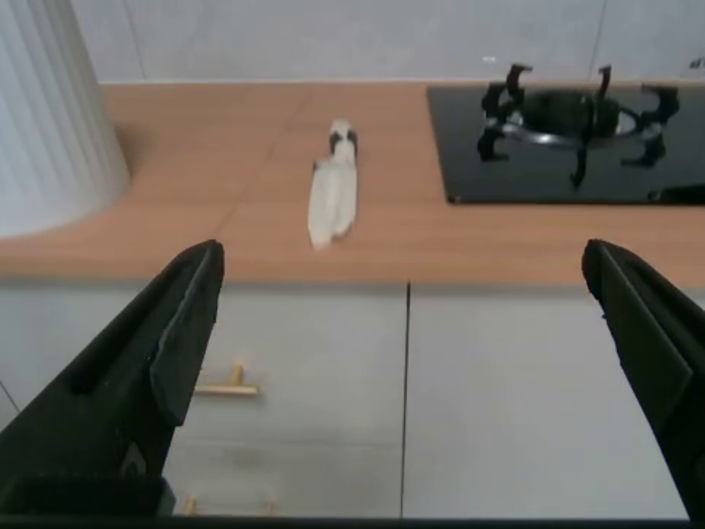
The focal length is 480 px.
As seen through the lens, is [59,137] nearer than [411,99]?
Yes

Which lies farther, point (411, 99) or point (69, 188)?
point (411, 99)

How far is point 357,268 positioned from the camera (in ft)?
1.152

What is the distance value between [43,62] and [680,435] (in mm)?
448

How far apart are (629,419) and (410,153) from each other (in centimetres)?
35.1

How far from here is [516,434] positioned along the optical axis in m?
0.488

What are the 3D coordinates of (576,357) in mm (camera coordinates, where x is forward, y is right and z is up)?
(410, 196, -82)

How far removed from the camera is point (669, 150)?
49.2 centimetres

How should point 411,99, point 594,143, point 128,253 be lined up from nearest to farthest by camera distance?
point 128,253
point 594,143
point 411,99

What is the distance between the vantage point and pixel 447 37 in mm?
815

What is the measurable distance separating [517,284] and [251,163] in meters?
0.302

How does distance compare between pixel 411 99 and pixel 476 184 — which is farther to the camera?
pixel 411 99

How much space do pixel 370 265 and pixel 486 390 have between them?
189mm

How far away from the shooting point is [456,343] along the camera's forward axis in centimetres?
40.8

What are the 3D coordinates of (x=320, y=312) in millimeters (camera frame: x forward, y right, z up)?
(394, -26, -40)

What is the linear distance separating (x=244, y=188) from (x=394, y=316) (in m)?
0.190

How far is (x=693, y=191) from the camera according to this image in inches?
16.45

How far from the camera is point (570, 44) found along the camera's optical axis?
2.637ft

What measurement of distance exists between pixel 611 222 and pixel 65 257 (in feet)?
1.413

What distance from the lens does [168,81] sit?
814 mm

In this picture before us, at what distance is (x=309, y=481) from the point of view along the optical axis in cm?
56.4

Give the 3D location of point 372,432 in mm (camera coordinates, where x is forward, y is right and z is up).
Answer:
(497, 20, -176)

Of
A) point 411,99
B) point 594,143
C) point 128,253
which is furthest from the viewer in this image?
point 411,99
